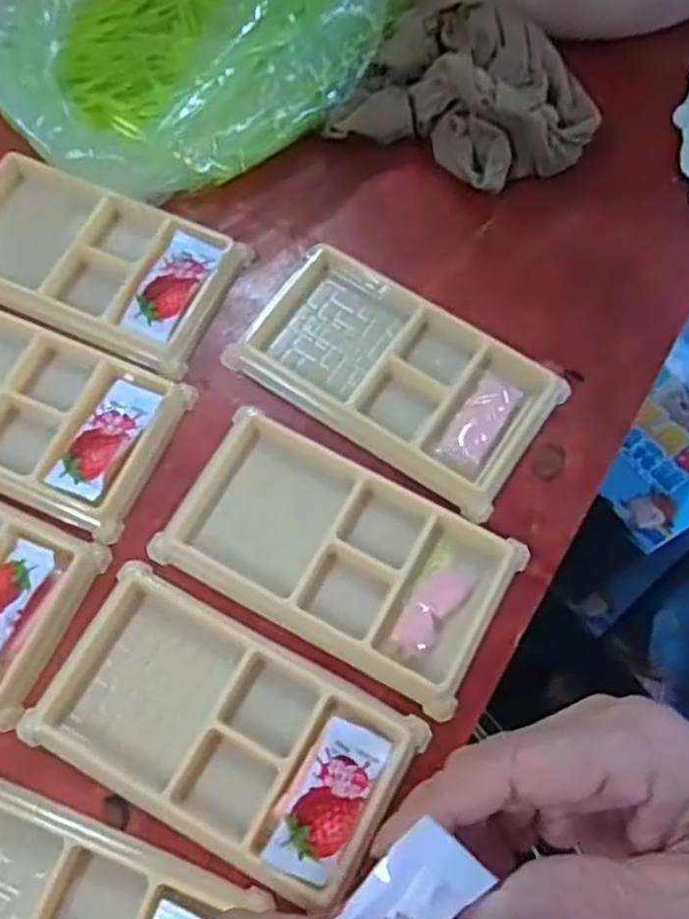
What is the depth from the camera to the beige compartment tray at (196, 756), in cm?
29.6
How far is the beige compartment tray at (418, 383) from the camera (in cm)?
34.8
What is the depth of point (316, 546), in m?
0.313
